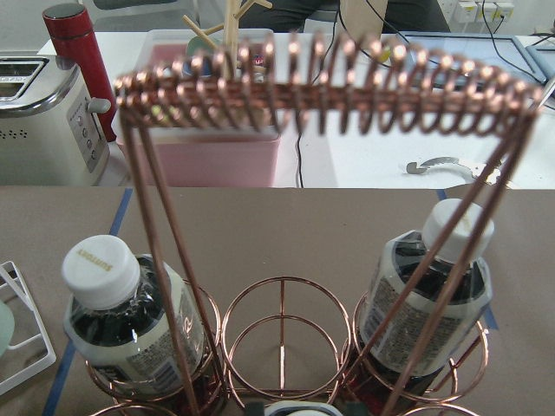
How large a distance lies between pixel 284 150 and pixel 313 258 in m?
0.339

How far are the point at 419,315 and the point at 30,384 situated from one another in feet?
1.093

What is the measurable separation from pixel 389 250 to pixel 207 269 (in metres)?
0.248

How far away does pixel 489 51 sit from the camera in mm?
947

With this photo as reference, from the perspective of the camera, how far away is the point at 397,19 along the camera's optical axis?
1.191 m

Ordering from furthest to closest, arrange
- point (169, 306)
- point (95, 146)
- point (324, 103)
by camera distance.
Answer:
point (95, 146) → point (169, 306) → point (324, 103)

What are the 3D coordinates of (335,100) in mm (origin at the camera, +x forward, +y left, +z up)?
(89, -13, 24)

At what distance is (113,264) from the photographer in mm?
180

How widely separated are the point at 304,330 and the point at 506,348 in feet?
0.621

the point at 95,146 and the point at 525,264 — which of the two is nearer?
the point at 525,264

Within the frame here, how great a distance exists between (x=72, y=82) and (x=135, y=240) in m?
0.265

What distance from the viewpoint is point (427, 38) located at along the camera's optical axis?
989 mm

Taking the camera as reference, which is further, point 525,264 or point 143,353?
point 525,264

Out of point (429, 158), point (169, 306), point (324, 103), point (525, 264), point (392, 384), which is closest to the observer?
point (324, 103)

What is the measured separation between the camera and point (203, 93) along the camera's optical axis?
0.090 m

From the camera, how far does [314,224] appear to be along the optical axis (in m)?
0.479

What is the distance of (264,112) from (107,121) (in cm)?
67.1

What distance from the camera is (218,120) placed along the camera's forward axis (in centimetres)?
9.3

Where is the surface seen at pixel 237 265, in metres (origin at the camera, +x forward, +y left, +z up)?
(0.438, 0.044, -0.060)

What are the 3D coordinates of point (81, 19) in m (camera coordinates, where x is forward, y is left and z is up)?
(0.602, 0.295, 0.287)

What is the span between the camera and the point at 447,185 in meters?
0.682

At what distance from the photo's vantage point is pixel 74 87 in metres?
0.562

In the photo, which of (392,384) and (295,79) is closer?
(295,79)
